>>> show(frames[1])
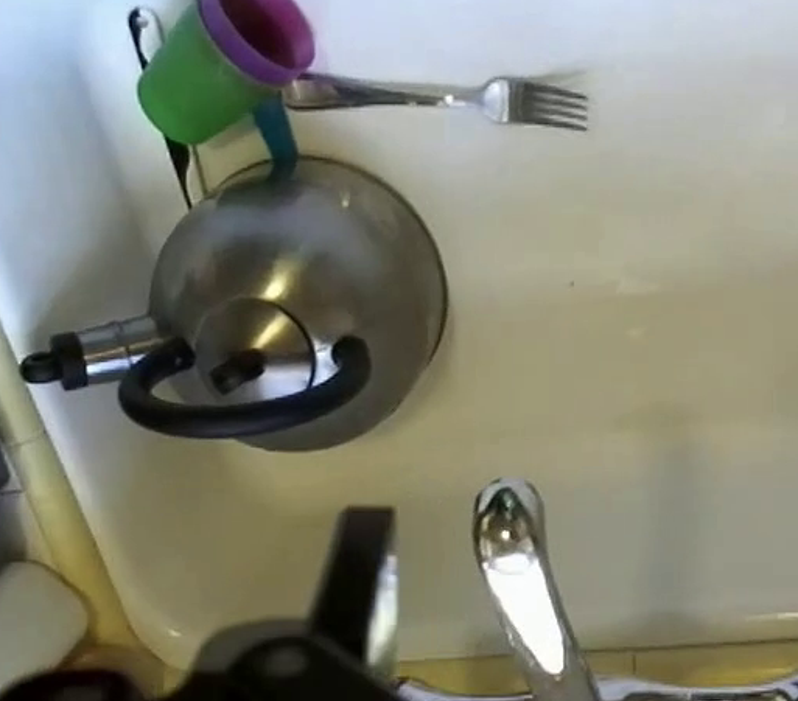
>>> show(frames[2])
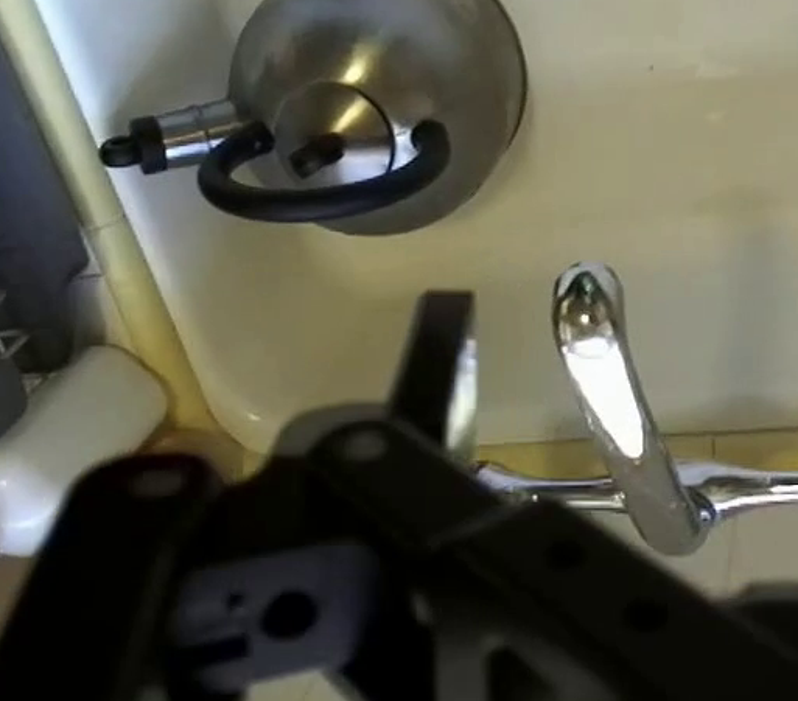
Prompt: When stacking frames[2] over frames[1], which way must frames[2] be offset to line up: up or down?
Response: Down

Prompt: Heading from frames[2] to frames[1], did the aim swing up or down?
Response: Up

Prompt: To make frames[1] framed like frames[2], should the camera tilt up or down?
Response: Down

